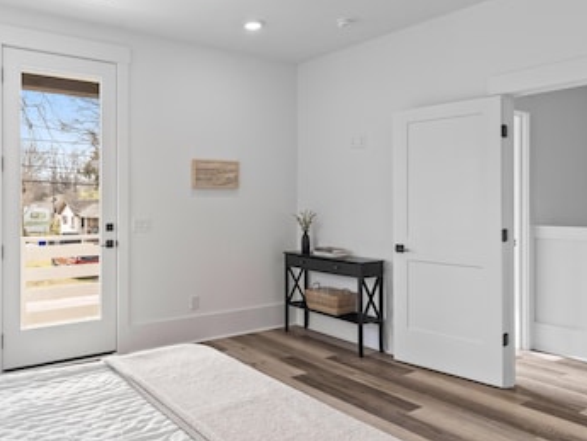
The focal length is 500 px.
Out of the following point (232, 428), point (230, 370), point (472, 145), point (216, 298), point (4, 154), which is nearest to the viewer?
point (232, 428)

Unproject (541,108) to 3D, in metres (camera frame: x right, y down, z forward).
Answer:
(2.13, -1.00, 4.87)

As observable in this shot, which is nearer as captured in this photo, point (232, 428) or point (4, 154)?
point (232, 428)

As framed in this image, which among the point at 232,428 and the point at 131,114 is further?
the point at 131,114

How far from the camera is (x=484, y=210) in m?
3.72

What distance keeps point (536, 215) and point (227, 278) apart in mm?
2804

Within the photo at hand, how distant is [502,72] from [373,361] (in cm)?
229

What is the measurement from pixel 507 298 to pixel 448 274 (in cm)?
40

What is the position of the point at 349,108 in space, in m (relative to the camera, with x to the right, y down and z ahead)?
(0.47, -1.01, 4.61)

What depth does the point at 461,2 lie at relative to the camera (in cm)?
369

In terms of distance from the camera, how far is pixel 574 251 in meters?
4.55

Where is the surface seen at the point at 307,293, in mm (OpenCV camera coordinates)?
(89, 654, 4593)

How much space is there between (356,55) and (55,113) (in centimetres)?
263

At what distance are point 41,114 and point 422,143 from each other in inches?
113

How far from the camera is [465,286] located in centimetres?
383

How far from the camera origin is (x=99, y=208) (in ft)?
12.2

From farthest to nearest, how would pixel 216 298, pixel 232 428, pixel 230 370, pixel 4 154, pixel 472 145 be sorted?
pixel 216 298 > pixel 472 145 > pixel 4 154 > pixel 230 370 > pixel 232 428

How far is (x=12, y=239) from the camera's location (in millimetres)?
3250

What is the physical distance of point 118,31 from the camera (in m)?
3.77

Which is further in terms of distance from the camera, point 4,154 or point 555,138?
point 555,138

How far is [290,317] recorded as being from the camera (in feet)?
16.6

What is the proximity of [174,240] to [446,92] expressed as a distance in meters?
2.43

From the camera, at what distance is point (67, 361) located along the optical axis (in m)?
3.58
